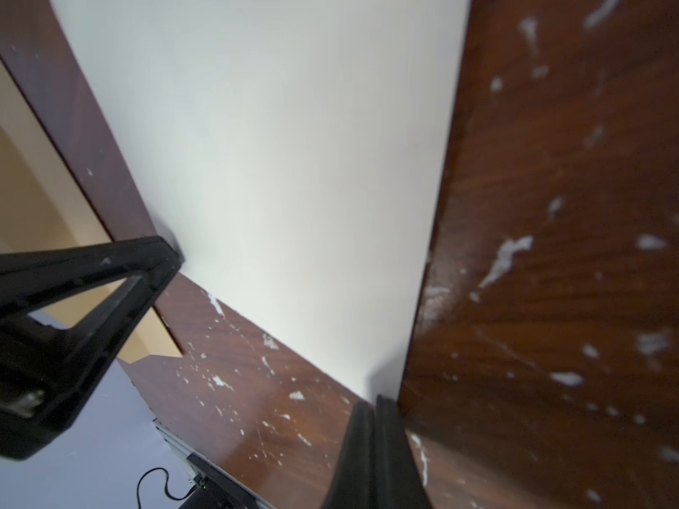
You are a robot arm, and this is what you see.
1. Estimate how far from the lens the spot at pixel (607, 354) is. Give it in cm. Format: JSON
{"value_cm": 5.3}
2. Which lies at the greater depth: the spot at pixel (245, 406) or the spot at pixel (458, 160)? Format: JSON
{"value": "spot at pixel (245, 406)"}
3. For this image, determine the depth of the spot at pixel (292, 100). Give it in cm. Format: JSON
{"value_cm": 6.6}
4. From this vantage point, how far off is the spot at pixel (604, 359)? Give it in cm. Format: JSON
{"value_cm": 5.3}
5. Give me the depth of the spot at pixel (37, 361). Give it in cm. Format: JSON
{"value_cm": 12.0}
